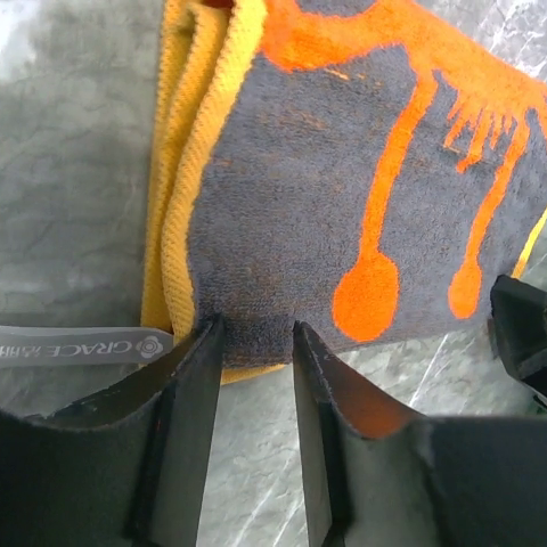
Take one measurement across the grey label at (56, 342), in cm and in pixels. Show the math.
True span ≈ 1.1 cm
Opposite edges: (56, 366), (57, 328)
Apparent span = √((57 − 56)² + (366 − 328)²) = 38 px
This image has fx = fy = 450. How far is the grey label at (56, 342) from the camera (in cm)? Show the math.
Depth = focal length × true span ÷ apparent span = 450 × 1.1 ÷ 38 = 13.0 cm
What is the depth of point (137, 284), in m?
0.13
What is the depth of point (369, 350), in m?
0.22
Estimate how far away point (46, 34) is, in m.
0.10
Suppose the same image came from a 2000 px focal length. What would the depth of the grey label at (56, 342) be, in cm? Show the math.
Depth = focal length × true span ÷ apparent span = 2000 × 1.1 ÷ 38 = 57.9 cm
